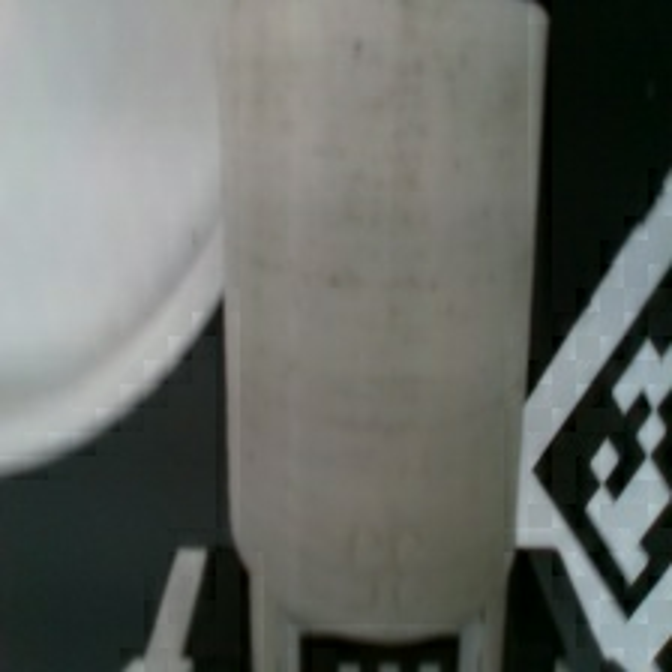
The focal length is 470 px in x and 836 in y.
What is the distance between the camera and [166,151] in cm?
11.3

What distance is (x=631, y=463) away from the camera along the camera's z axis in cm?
14.1

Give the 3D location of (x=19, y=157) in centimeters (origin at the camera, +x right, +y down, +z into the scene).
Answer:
(-7.8, -2.4, 11.5)

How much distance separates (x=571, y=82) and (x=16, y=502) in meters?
0.165

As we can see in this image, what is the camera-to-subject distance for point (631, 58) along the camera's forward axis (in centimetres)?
11.5

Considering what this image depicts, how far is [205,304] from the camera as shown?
0.114 metres

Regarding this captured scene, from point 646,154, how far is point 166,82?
11.9 centimetres

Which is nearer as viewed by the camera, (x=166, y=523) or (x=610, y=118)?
(x=610, y=118)

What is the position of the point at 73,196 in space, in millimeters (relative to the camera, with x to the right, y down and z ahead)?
(-66, -19, 117)

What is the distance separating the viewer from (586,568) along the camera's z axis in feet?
0.488

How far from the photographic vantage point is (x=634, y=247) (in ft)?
0.415

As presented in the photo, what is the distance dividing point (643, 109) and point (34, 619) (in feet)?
0.633

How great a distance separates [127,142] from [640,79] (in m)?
0.125

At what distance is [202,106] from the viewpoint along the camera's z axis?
0.360ft

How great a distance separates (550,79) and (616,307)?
0.042 metres

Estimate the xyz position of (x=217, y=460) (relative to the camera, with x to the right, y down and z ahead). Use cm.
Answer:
(-3.6, 2.1, 13.8)

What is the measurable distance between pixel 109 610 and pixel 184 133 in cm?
9.2

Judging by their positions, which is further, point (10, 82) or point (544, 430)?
point (544, 430)

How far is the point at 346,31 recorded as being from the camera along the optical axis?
62 mm

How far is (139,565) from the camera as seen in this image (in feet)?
0.477
